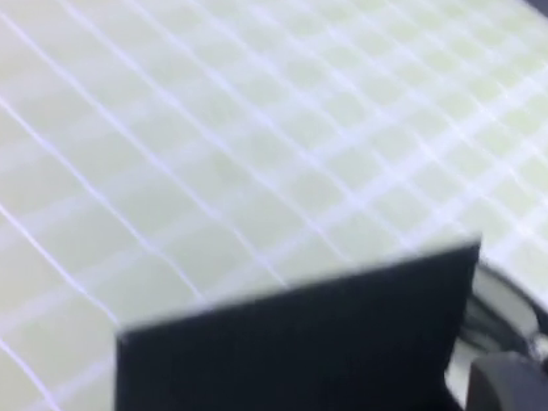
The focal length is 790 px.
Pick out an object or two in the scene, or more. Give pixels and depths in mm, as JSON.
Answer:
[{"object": "case lid", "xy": [300, 367], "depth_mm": 288}]

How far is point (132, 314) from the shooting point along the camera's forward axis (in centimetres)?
35.2

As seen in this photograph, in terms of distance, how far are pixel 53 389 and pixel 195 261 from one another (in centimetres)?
10.4

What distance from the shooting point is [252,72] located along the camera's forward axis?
52.9 centimetres

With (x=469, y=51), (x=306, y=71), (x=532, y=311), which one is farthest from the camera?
(x=469, y=51)

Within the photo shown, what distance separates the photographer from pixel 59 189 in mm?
390

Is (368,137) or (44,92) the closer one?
(44,92)

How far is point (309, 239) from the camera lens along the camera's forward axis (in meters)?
0.433

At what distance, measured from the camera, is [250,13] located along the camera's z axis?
581mm

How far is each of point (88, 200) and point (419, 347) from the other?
17.7 centimetres

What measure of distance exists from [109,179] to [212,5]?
0.684 feet

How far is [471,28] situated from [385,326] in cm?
46.3

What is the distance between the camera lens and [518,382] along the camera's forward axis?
100 mm

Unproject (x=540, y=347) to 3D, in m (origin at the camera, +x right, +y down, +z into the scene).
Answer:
(0.145, 0.078, 0.441)

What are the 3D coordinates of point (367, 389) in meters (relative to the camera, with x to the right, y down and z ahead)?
(0.038, 0.074, 0.319)

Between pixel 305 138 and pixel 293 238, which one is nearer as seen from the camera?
pixel 293 238

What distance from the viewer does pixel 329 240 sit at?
0.439 m

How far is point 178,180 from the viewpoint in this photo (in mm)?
427
